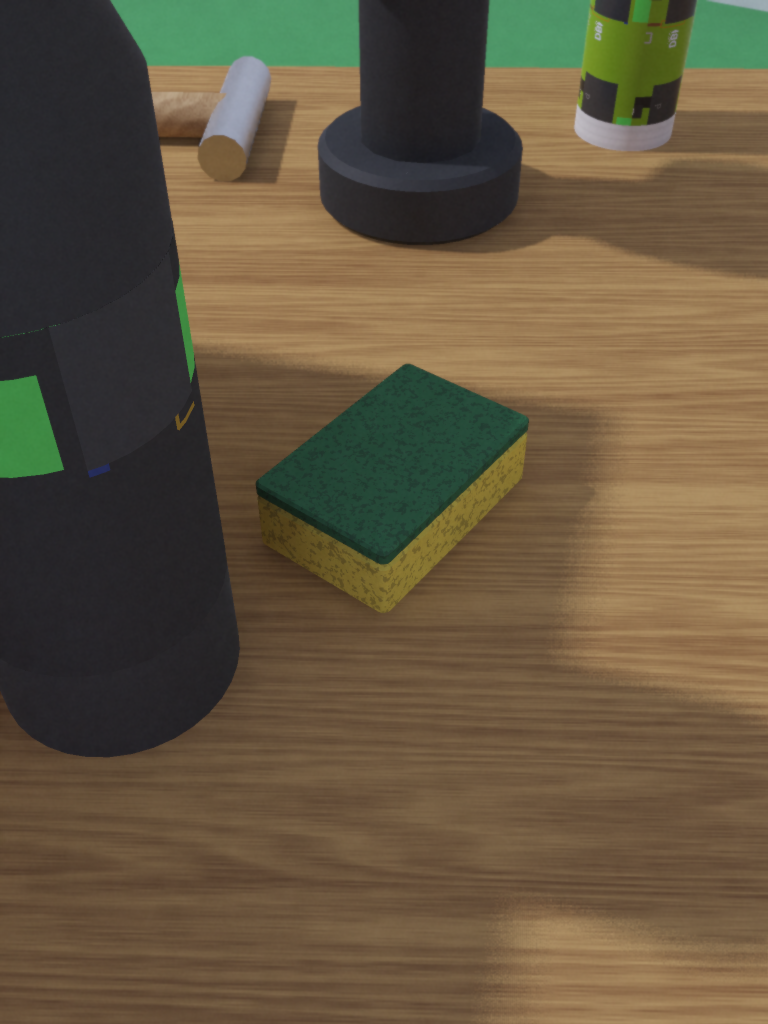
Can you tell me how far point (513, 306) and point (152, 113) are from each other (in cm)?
29.0

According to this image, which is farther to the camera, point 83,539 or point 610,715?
point 610,715

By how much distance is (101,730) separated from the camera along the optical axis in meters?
0.30

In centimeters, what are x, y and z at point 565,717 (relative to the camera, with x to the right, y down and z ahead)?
(5.6, 6.3, 31.8)

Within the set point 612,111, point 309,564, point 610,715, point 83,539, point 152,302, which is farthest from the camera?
point 612,111

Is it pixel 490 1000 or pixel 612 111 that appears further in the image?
pixel 612 111

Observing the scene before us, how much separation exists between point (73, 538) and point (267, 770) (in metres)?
0.10

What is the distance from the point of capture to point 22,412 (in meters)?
0.22

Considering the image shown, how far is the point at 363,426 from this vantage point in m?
0.37

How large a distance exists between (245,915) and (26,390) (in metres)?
0.15

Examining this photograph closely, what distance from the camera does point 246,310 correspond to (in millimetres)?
479

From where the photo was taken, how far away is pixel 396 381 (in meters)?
0.39

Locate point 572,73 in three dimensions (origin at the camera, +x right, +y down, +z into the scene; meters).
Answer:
(0.124, -0.289, 0.678)

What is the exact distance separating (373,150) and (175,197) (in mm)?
116

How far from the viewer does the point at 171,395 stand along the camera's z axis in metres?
0.24

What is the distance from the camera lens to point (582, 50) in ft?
8.40

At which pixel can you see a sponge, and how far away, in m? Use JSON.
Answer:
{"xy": [392, 484], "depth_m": 0.348}

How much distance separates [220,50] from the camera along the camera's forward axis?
256.8 centimetres
